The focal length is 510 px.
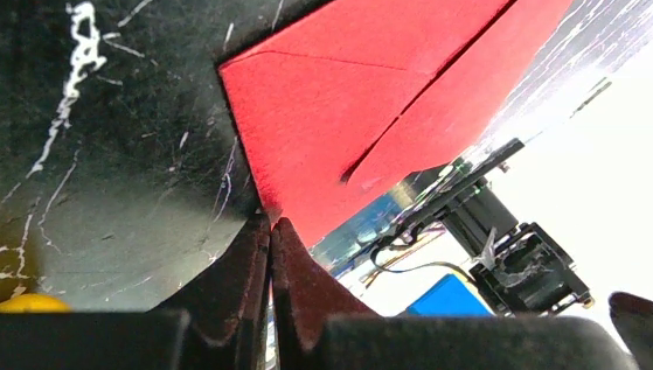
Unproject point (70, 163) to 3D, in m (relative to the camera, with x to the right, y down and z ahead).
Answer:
(-0.035, -0.003, 0.066)

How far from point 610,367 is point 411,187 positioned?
28.1cm

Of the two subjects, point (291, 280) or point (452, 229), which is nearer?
point (291, 280)

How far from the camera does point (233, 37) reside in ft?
0.220

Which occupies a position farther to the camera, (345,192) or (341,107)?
(345,192)

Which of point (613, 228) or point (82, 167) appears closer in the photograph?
point (82, 167)

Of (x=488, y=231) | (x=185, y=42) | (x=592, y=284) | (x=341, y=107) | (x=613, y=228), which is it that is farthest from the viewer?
(x=592, y=284)

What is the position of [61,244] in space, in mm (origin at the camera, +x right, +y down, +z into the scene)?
(-45, 10, 83)

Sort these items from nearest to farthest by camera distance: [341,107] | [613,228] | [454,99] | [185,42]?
[185,42] → [341,107] → [454,99] → [613,228]

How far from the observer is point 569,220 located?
2.644 ft

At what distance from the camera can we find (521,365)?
0.034m

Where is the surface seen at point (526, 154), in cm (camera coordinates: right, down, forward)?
(30.5, -4.8, 80.9)

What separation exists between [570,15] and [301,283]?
16.6cm

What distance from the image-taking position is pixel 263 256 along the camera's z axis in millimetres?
110

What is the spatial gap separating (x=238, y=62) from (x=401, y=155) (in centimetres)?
12.4

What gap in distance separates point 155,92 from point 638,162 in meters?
0.757

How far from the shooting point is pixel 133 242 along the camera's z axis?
4.07 inches

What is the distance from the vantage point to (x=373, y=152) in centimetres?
15.8

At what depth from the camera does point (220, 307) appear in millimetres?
78

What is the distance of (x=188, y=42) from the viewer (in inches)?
2.43

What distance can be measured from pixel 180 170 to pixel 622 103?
0.712 metres

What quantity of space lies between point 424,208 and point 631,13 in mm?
252

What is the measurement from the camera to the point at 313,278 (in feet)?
0.307
